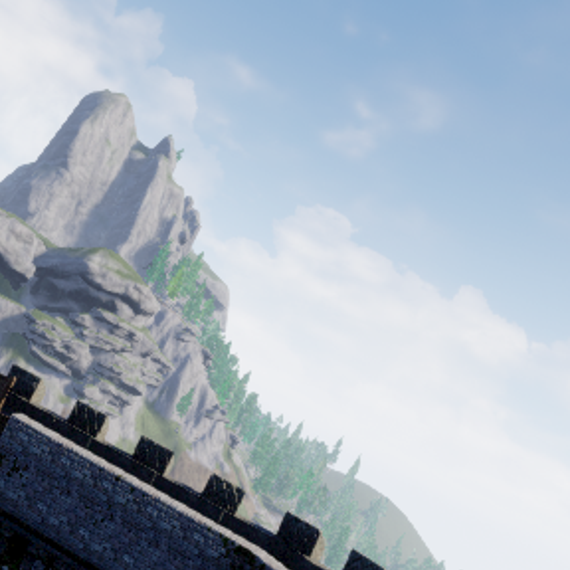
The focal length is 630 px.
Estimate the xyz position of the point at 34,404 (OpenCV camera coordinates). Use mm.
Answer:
(-9585, 4604, 22629)

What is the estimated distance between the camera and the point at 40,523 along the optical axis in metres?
17.9

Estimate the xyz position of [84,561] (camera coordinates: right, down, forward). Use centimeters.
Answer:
(-593, 808, 1764)

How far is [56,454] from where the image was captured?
1831 centimetres

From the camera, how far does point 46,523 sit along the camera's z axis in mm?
17860

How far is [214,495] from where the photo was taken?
22391mm

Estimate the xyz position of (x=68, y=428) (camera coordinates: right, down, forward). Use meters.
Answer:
(-8.14, 5.38, 22.38)

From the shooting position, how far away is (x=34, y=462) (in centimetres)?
1824

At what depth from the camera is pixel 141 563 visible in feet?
58.2

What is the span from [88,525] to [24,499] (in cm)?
212

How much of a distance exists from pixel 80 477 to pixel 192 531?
368 cm

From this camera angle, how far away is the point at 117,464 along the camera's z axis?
2222 centimetres

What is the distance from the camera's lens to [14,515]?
58.4ft

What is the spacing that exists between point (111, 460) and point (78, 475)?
408cm

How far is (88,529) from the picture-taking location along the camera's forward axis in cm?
1787

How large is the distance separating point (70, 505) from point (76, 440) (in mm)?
4574
